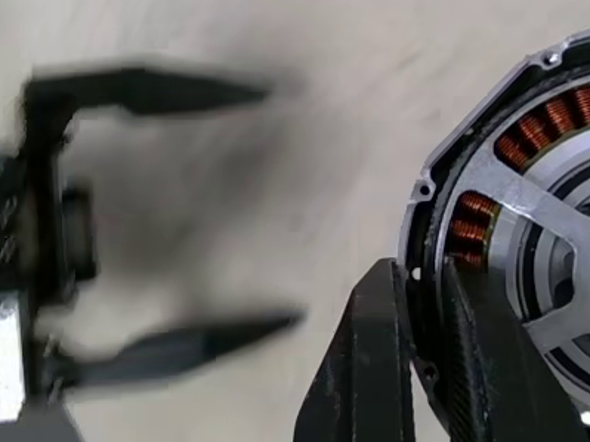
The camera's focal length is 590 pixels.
Prompt: distance camera the spot at (562, 432)
I need it in centimeters. Digits only.
Response: 6.1

Prompt: For the spot at (389, 386) and the spot at (243, 89), which is farther from the camera?
Response: spot at (243, 89)

Prompt: Work out how far the spot at (571, 74) is from the camera's viewpoint. I need it in centimeters. Digits only.
Response: 8.8

